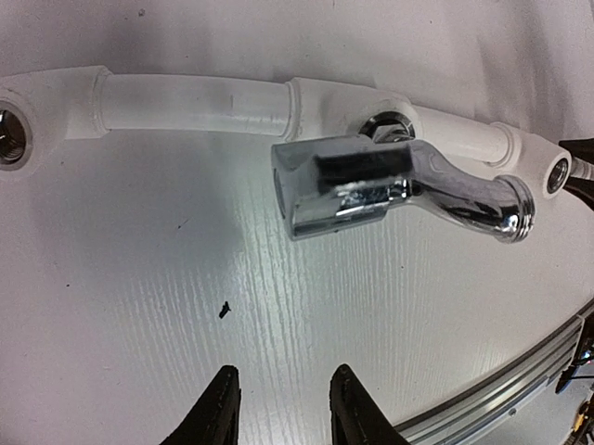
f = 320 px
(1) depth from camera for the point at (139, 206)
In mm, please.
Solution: 149 mm
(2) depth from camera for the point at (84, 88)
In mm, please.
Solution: 108 mm
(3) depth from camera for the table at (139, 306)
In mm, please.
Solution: 157 mm
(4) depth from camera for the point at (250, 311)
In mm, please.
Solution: 175 mm
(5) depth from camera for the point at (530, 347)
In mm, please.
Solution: 285 mm
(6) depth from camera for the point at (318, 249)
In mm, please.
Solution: 180 mm
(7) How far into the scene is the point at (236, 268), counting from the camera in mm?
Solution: 168 mm
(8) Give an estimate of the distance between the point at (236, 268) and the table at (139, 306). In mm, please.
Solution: 59 mm
